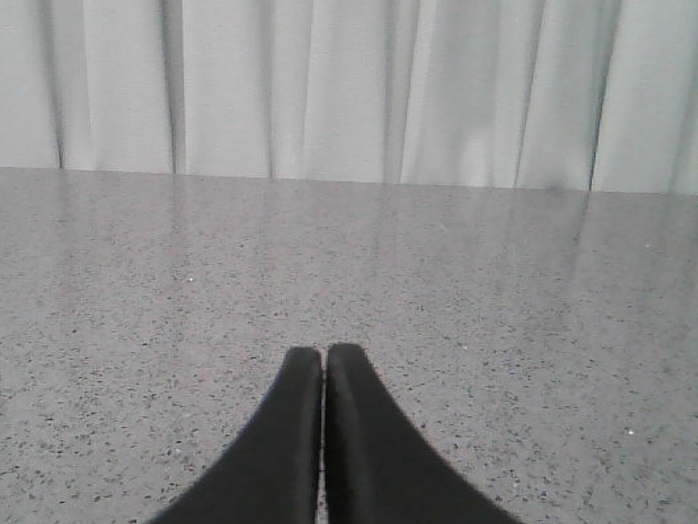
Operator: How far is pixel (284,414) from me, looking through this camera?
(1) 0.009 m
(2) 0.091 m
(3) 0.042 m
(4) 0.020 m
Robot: 2
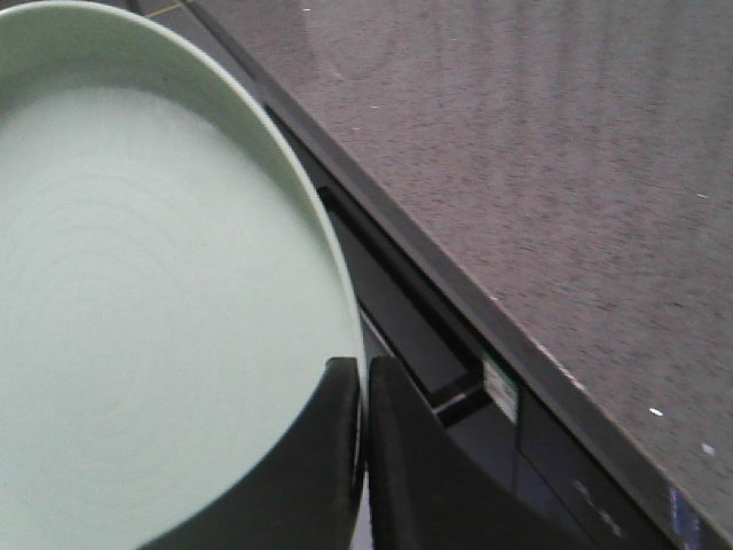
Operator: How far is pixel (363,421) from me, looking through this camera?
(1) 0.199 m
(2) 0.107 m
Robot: 2
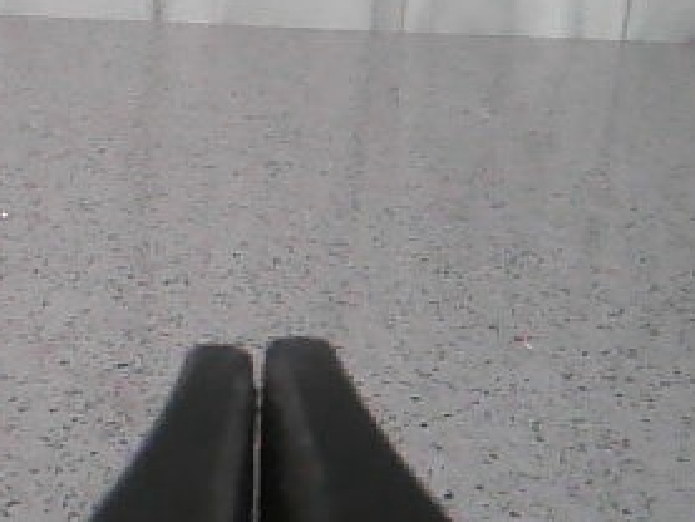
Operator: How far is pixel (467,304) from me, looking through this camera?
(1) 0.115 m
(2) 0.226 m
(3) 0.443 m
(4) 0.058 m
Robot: 3
